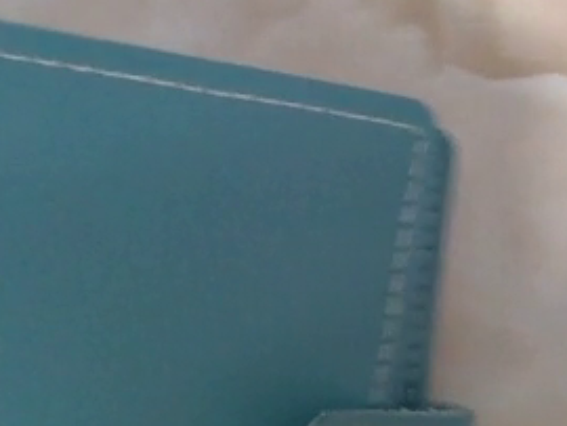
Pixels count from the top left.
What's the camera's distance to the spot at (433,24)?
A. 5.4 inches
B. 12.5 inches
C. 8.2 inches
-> A
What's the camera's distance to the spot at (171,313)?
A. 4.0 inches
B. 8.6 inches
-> A
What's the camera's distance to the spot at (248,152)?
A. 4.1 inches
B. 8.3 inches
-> A
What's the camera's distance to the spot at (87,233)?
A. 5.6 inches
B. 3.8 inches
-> B
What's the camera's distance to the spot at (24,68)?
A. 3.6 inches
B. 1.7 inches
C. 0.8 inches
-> A
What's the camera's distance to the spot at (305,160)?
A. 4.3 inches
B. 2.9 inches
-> A
